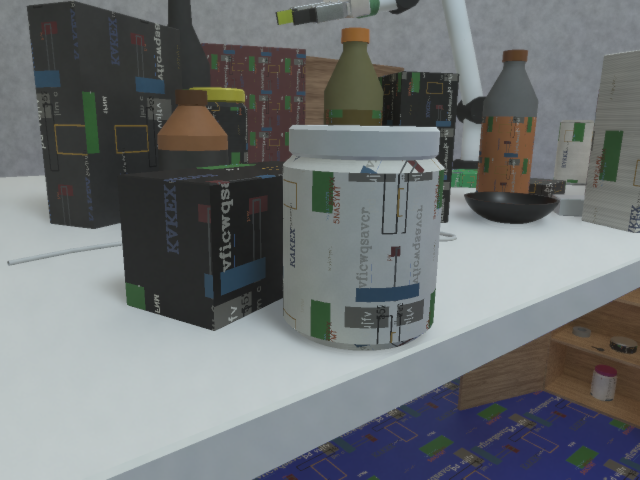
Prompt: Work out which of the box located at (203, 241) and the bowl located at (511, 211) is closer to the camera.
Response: box

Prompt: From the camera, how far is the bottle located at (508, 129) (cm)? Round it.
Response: 62

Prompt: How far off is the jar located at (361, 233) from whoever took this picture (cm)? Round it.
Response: 23

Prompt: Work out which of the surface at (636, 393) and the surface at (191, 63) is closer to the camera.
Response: surface at (191, 63)

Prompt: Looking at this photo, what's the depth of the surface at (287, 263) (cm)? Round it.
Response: 25

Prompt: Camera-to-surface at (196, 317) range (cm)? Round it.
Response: 27

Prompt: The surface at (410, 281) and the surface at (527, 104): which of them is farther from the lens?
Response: surface at (527, 104)

